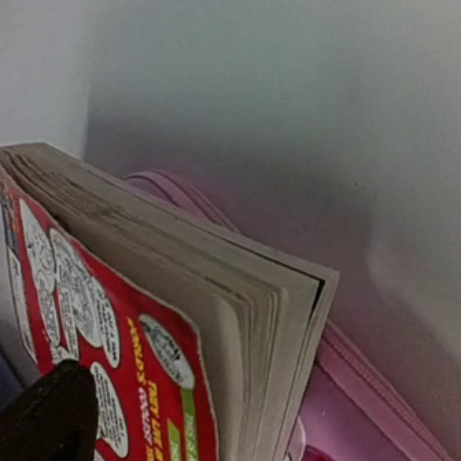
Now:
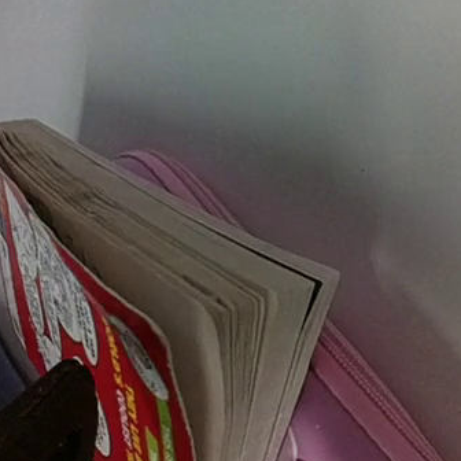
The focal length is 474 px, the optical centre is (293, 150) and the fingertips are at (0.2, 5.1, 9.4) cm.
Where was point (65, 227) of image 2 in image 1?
[90, 239]
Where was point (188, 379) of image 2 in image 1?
[213, 366]
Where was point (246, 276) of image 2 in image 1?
[259, 276]
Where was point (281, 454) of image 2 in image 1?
[292, 442]
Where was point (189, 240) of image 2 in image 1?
[206, 247]
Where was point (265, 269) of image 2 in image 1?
[275, 271]
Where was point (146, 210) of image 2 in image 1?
[163, 223]
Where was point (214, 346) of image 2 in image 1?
[236, 336]
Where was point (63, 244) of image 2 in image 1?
[92, 253]
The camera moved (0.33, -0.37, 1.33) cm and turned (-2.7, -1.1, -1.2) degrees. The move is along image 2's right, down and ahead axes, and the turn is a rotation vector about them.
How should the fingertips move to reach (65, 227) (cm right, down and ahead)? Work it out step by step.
Same point in image 1: (90, 239)
Lens distortion: too large to triangulate
Depth ≈ 12.9 cm
Right of the camera ≈ -6.8 cm
Down from the camera ≈ 2.3 cm
From the fingertips = (right, down, depth) − fingertips = (-6.8, 2.3, 12.9) − (0.2, 5.1, 9.4) = (-7.0, -2.8, 3.5) cm
Between the fingers? no
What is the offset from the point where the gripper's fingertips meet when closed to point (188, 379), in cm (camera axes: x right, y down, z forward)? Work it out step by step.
Same point in image 1: (213, 366)
Lens distortion: too large to triangulate
Depth ≈ 9.2 cm
Right of the camera ≈ -2.2 cm
Down from the camera ≈ 4.9 cm
From the fingertips = (right, down, depth) − fingertips = (-2.2, 4.9, 9.2) − (0.2, 5.1, 9.4) = (-2.4, -0.2, -0.2) cm
Between the fingers? maybe
